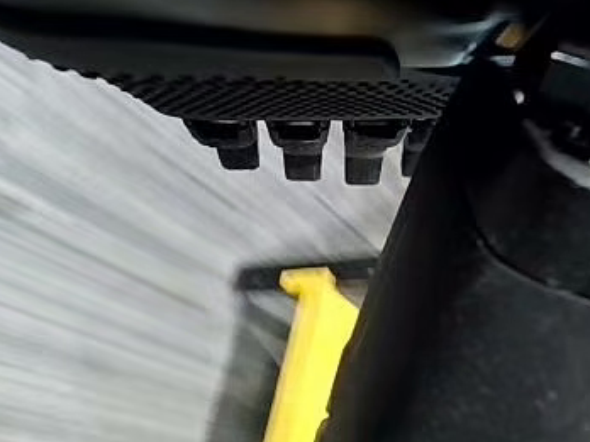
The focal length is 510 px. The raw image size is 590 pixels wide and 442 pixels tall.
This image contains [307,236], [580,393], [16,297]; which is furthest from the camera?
[307,236]

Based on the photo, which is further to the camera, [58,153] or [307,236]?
[307,236]

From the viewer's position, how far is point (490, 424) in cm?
6.6

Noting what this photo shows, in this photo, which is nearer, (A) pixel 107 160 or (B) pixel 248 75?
(B) pixel 248 75

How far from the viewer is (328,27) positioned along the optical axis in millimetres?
59

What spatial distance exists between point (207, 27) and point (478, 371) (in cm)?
5.4

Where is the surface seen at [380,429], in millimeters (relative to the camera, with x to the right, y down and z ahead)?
(12, 30, 71)

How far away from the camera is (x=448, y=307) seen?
0.202 ft

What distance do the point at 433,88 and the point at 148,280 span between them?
2.307ft

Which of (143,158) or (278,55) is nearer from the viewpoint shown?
(278,55)

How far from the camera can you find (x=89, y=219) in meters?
0.677

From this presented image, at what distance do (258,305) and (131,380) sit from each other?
249 millimetres

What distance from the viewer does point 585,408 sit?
0.063 meters

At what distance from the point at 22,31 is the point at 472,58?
55 mm

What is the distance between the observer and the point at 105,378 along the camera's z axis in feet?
2.227

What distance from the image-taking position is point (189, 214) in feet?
2.603

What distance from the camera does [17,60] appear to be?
2.060ft

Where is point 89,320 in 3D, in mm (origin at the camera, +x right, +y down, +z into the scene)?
(-260, 128, 667)

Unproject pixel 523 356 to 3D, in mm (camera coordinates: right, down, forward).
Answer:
(28, 17, 61)

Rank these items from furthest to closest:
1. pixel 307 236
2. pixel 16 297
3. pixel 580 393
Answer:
pixel 307 236, pixel 16 297, pixel 580 393

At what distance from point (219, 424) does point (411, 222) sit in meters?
0.817

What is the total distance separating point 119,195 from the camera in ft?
2.333

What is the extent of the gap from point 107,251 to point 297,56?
2.223 feet
